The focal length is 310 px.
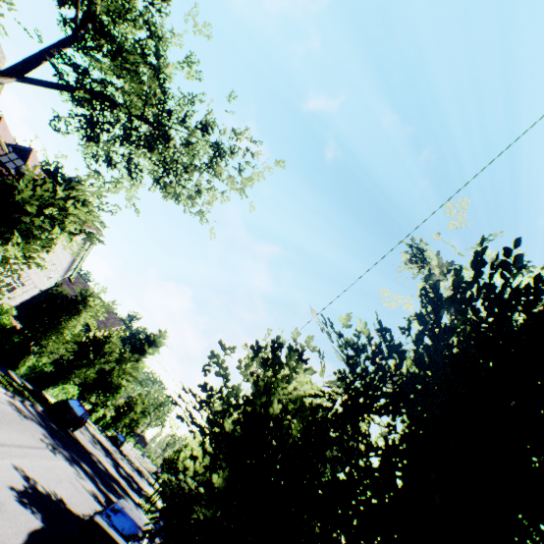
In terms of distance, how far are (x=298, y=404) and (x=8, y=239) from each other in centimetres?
1077

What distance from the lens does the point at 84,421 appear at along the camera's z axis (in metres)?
25.1

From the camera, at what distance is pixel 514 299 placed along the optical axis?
72.9 inches

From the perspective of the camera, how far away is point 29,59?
13770 millimetres

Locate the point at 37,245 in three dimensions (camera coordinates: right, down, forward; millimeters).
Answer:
(-7002, -765, 9583)

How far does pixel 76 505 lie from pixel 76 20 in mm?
21224

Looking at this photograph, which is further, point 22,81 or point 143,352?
point 143,352

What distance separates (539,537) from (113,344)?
83.5 feet

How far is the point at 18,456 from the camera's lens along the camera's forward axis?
1096cm

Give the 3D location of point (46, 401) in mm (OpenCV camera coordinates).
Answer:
(-17131, 9880, 24147)

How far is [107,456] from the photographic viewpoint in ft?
104

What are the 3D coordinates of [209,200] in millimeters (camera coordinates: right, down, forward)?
(-3346, -3833, 17172)

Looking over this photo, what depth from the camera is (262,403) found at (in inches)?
104

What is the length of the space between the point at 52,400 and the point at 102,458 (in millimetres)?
6729

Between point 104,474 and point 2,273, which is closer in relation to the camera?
point 2,273

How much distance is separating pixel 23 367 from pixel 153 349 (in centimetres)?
2637

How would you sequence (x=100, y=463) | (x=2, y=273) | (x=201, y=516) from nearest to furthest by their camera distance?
(x=201, y=516), (x=2, y=273), (x=100, y=463)

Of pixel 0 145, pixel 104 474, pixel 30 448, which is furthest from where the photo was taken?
pixel 0 145

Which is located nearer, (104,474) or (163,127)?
(163,127)

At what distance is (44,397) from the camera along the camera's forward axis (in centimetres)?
2441

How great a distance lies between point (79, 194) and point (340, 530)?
43.9 feet

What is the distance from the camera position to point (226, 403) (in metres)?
2.39

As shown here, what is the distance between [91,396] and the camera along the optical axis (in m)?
28.2
